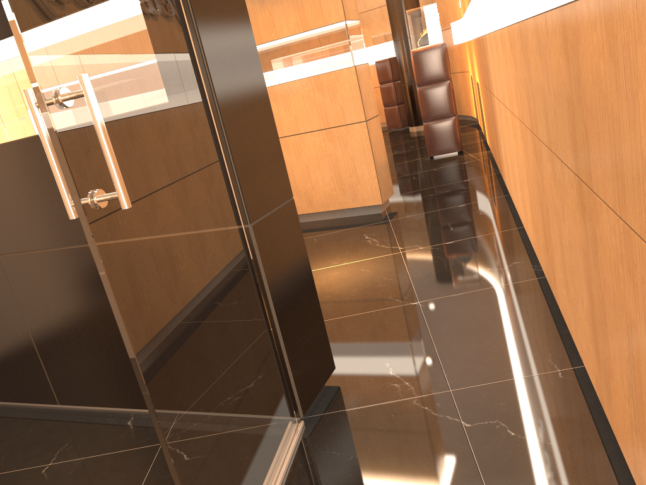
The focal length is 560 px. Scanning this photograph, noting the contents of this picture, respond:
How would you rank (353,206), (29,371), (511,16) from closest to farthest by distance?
1. (511,16)
2. (29,371)
3. (353,206)

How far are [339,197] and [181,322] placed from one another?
4.18 m

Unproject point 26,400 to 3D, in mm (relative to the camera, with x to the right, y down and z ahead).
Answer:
(-1674, 893, 3162)

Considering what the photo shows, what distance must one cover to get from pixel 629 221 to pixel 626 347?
402 mm

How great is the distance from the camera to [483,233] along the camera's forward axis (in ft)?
14.3

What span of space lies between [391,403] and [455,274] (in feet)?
4.75

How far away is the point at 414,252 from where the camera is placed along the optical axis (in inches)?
169

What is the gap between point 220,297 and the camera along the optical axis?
190cm

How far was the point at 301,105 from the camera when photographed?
553cm

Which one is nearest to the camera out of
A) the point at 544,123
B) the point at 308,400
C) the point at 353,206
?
the point at 544,123

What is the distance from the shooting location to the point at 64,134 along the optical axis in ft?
4.18

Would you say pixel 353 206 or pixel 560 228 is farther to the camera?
pixel 353 206

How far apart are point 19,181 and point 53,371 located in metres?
1.04

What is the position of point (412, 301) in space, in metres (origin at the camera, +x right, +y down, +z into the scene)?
(0.55, 0.36, 3.44)

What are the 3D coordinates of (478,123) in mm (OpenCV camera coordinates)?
(2859, -2186, 10286)

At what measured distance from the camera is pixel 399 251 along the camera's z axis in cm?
441

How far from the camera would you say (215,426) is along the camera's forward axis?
173 centimetres

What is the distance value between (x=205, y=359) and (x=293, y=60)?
13.9ft

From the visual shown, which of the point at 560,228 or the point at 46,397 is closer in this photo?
the point at 560,228

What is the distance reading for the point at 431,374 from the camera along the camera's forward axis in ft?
8.56

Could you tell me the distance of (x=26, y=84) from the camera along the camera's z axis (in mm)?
2368

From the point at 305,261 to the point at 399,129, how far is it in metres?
10.0

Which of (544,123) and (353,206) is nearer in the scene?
(544,123)
